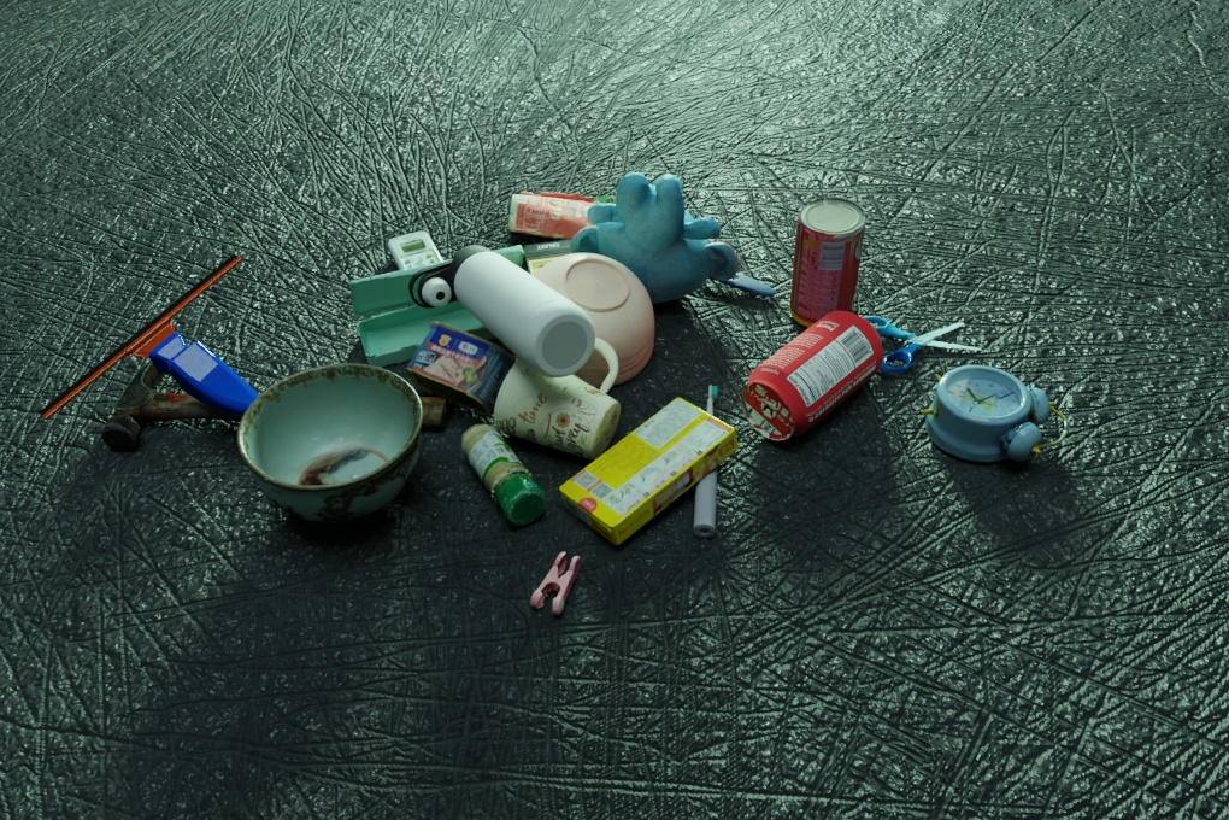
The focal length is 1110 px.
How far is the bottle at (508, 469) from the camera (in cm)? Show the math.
Endpoints: (471, 426), (535, 521)
Physical span ≈ 10.3 cm
Span in the image = √((535 - 471)² + (521 - 426)²) = 115 px
Depth = focal length × physical span / span in the image = 1110 × 10.3 / 115 = 99.4 cm
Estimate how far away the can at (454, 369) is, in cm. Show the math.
Endpoints: (418, 346), (500, 385)
Physical span ≈ 9.0 cm
Span in the image = √((500 - 418)² + (385 - 346)²) = 91 px
Depth = focal length × physical span / span in the image = 1110 × 9.0 / 91 = 109.8 cm
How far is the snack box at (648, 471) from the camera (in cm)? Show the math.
Endpoints: (582, 521), (714, 416)
Physical span ≈ 15.0 cm
Span in the image = √((714 - 582)² + (521 - 416)²) = 169 px
Depth = focal length × physical span / span in the image = 1110 × 15.0 / 169 = 98.5 cm
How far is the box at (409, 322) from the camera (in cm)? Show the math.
Endpoints: (350, 297), (523, 261)
Physical span ≈ 18.6 cm
Span in the image = √((523 - 350)² + (297 - 261)²) = 177 px
Depth = focal length × physical span / span in the image = 1110 × 18.6 / 177 = 116.6 cm
